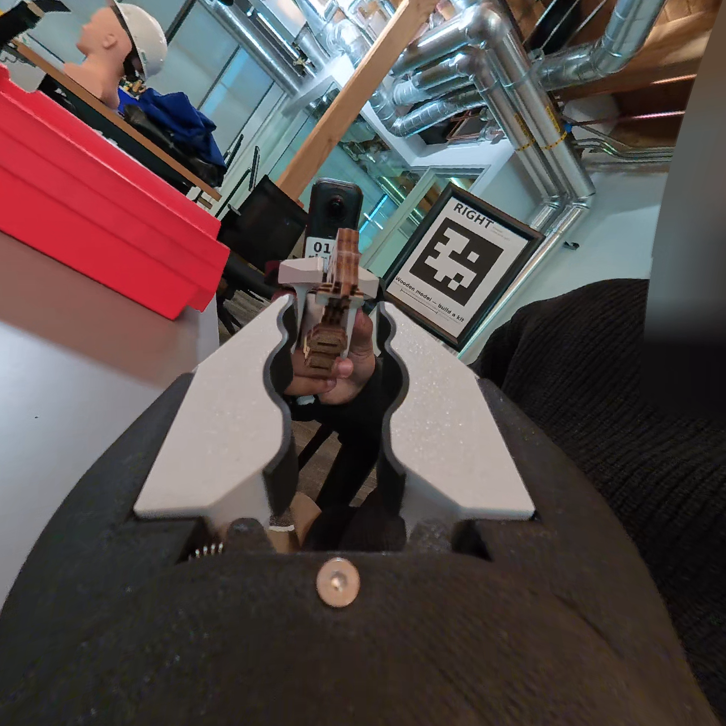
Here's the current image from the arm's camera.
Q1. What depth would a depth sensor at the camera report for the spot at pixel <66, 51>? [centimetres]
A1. 412

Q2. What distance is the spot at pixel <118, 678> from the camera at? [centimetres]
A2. 4

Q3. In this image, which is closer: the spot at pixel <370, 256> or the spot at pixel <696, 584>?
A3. spot at pixel <696, 584>

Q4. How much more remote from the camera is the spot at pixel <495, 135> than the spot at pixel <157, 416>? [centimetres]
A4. 305

